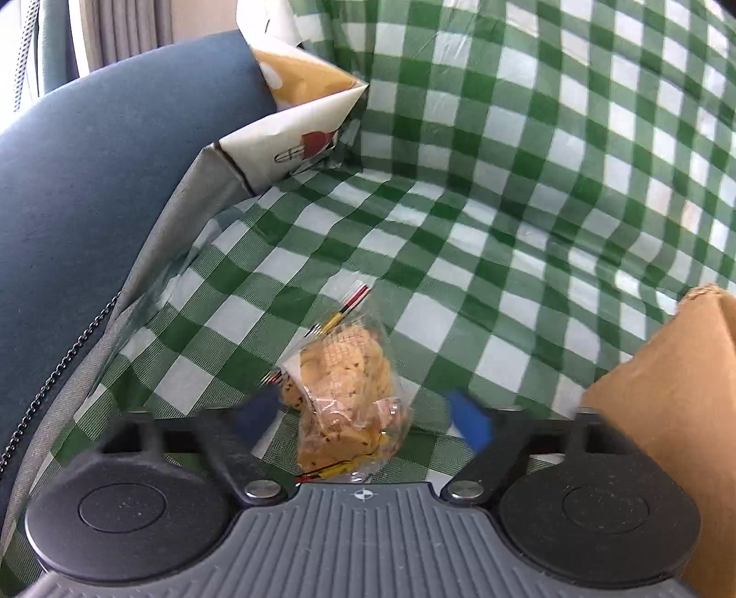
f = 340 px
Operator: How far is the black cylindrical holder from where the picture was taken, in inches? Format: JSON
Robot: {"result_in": null}
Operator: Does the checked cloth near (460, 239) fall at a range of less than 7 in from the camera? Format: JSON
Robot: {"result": false}
